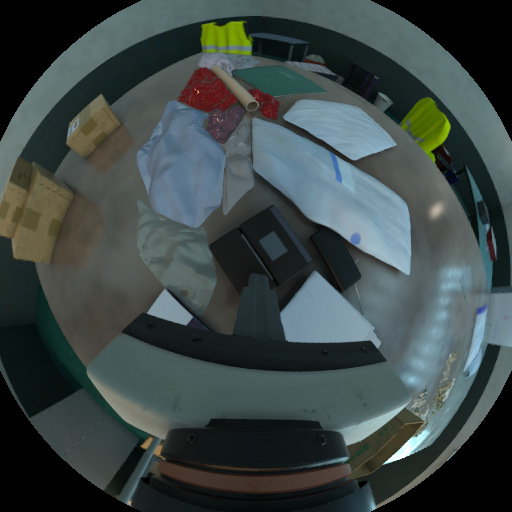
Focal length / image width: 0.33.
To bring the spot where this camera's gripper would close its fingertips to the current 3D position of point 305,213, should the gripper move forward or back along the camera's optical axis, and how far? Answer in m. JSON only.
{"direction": "forward", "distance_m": 0.034}

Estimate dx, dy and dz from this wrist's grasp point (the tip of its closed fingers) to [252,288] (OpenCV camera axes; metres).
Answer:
(-0.005, -0.003, -0.050)

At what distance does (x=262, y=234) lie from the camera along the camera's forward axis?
0.220 m

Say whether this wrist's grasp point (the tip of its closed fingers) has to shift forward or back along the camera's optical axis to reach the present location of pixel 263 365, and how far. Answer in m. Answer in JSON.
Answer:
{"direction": "back", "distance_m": 0.149}

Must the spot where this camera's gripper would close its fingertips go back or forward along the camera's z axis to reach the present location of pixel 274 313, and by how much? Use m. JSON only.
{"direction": "back", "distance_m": 0.088}

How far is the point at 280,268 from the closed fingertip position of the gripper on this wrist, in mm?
36

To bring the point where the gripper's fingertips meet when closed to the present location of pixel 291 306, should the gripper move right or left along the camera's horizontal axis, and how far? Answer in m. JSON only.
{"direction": "right", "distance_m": 0.045}

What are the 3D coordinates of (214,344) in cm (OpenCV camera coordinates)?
(-1.8, 3.8, 6.4)

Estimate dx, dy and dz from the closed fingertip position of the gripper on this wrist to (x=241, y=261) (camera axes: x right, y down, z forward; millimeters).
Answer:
(-20, -26, 9)

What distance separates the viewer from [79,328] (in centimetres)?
21.0

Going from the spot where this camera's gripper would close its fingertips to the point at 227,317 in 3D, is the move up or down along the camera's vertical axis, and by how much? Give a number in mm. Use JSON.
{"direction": "down", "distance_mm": 57}

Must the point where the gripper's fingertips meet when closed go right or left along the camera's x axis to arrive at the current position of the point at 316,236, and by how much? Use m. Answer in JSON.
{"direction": "right", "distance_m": 0.088}

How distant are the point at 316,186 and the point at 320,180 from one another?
16 mm

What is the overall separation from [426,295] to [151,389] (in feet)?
1.656

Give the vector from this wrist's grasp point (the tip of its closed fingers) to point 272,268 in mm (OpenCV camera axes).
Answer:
(19, -17, 10)

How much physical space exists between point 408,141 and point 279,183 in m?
0.600

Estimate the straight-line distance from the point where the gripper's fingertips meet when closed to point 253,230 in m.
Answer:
0.069

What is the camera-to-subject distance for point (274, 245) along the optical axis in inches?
8.61

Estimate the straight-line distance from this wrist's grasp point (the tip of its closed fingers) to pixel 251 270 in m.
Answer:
0.019

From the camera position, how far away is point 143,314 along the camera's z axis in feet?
0.228
